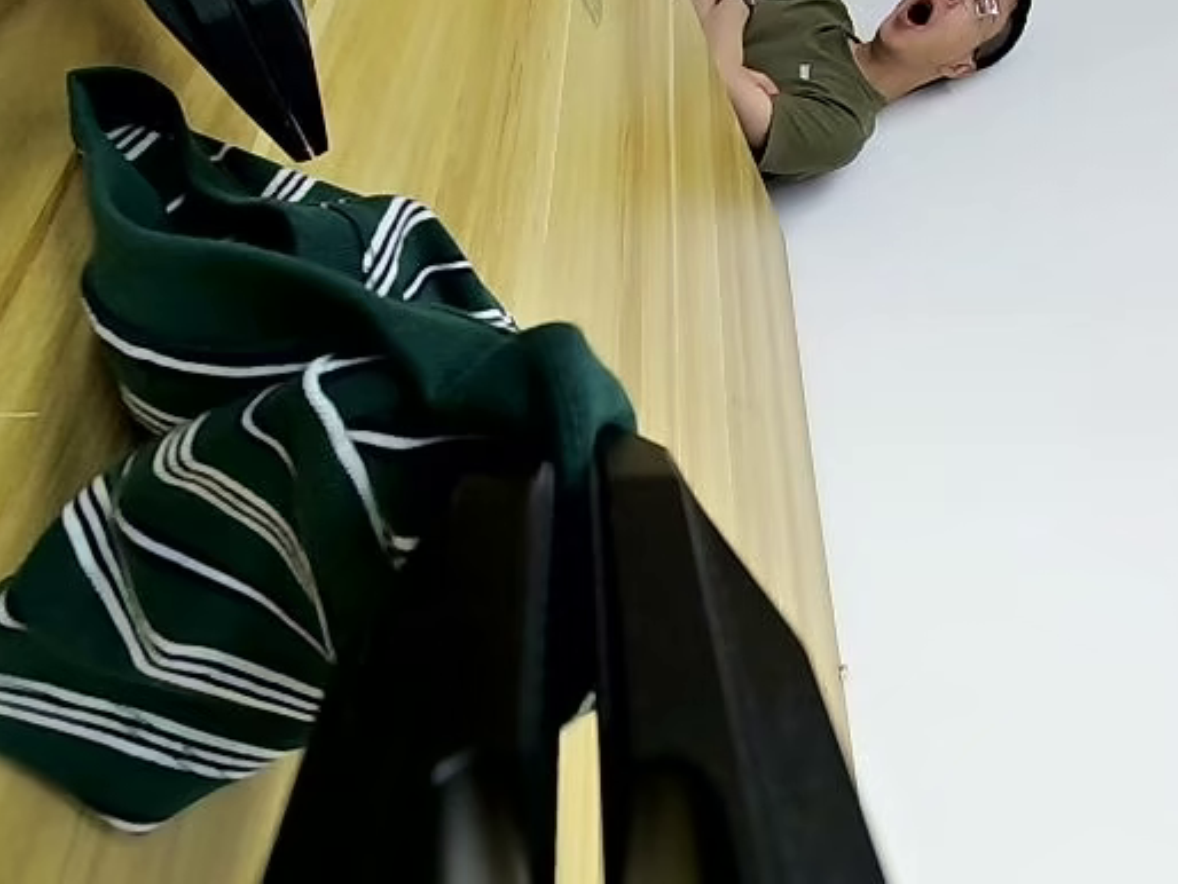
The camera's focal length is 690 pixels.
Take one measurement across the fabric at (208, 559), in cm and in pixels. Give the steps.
Actual span ~ 15.4 cm
Edges: (92, 808), (377, 198)
Apparent span = sqrt((377 - 92)**2 + (808 - 198)**2) = 673 px
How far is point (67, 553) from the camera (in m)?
0.130
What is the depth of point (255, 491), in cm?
11.7
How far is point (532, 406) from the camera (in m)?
0.093
